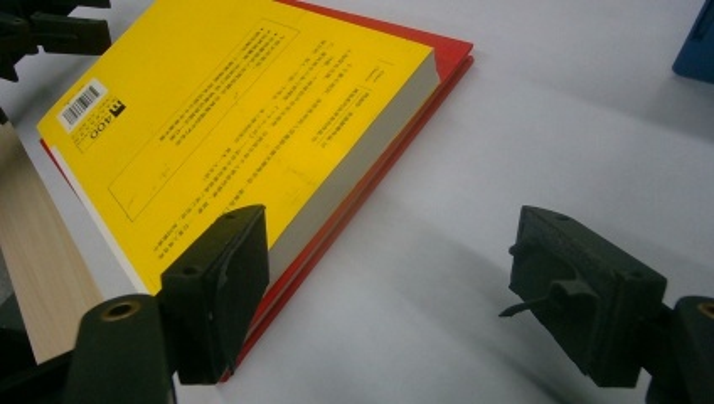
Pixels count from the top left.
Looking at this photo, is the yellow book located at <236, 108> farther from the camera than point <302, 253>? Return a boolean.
True

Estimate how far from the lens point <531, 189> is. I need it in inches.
5.3 inches.

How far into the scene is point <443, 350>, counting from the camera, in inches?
4.8 inches.

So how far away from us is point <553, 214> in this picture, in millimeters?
86 millimeters.

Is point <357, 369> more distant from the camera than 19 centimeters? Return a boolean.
False

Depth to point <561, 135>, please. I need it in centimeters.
13.9 centimeters.

